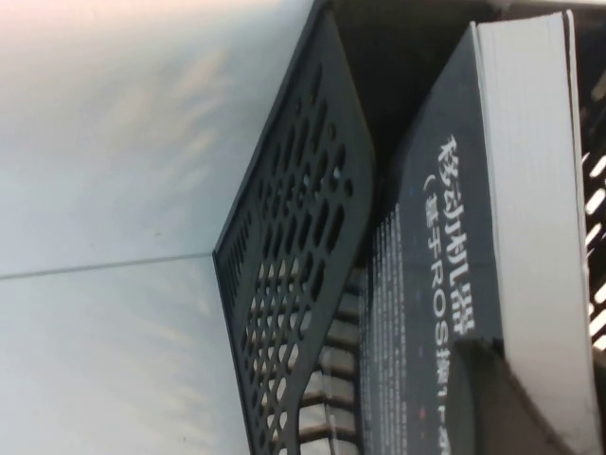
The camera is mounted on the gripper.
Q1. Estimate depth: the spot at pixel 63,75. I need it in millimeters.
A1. approximately 266 millimeters

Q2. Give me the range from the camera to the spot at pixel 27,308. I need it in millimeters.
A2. approximately 447 millimeters

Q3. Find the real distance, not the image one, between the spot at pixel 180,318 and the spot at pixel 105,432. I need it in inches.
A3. approximately 4.0 inches

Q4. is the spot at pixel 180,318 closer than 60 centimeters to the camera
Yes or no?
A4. yes

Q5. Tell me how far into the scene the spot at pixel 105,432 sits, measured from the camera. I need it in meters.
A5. approximately 0.421 meters

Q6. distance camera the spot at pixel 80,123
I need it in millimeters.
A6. approximately 303 millimeters

